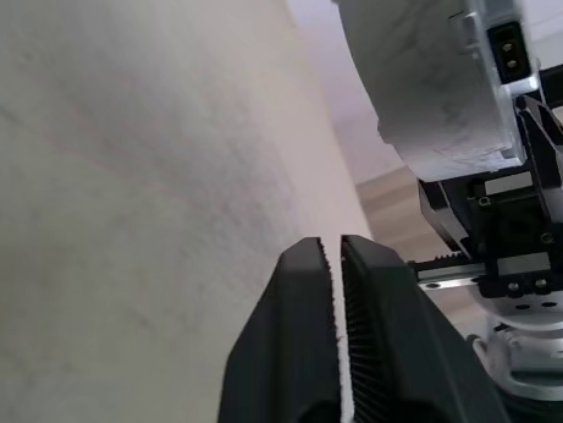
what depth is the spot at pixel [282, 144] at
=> Around 389 millimetres.
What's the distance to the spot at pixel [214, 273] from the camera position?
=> Around 215 millimetres.
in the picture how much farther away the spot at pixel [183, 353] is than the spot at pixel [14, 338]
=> Around 59 millimetres.
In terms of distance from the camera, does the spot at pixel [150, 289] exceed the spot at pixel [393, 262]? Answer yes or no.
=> Yes.
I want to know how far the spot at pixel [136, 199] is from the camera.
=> Around 180 millimetres.
